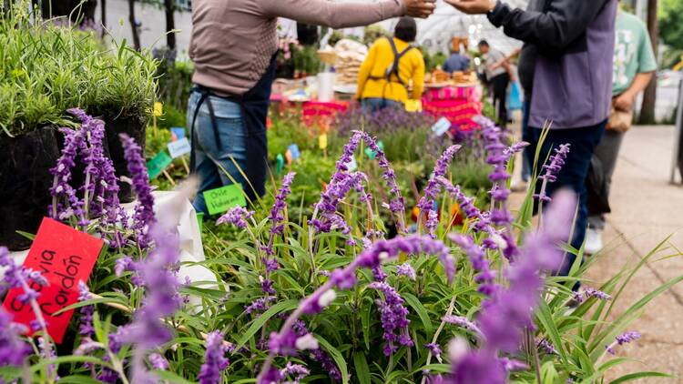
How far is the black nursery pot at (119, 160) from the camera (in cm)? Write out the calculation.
Edges: (125, 116), (127, 202)
Real size ~ 23.2 cm
Size in the image = sqrt((127 - 125)**2 + (202 - 116)**2) = 86 px
Focal length ~ 620 px
Depth = focal length * real size / size in the image = 620 * 23.2 / 86 = 167.3 cm
